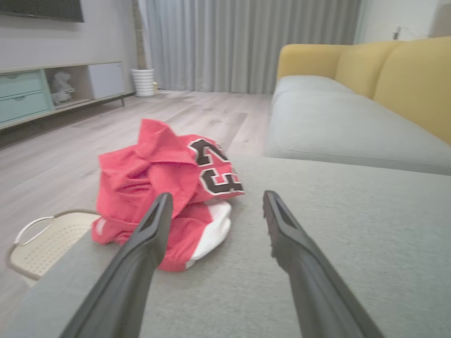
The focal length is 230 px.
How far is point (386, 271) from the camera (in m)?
0.235
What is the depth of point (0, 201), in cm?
101.5
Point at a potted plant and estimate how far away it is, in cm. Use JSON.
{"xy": [142, 73], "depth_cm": 319.7}
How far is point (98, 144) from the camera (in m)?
1.634
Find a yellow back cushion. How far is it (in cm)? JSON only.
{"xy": [447, 86], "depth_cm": 78.9}
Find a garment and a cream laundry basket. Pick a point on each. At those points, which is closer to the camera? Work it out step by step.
Garment: pixel (175, 165), depth: about 27.7 cm
Cream laundry basket: pixel (33, 255), depth: about 62.3 cm
Comparison: 27.7 < 62.3
Answer: garment
